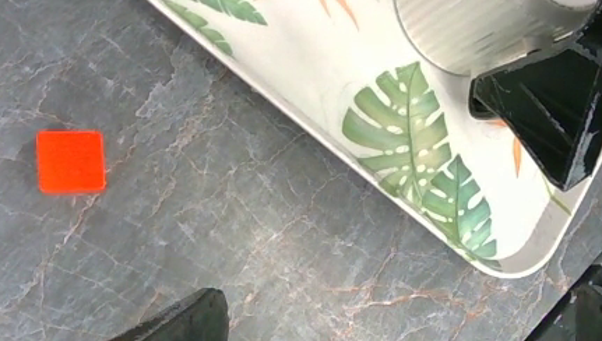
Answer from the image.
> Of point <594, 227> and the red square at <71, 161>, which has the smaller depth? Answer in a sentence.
Of point <594, 227> and the red square at <71, 161>, the lower depth value goes to the red square at <71, 161>.
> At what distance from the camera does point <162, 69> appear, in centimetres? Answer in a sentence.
From where the picture was taken, point <162, 69> is about 31.8 cm away.
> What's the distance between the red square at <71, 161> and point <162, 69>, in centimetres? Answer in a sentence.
distance from the red square at <71, 161> to point <162, 69> is roughly 6.8 cm
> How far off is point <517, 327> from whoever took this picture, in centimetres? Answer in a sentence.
The estimated depth of point <517, 327> from the camera is 36.8 cm.
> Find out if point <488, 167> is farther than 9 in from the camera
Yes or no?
Yes.
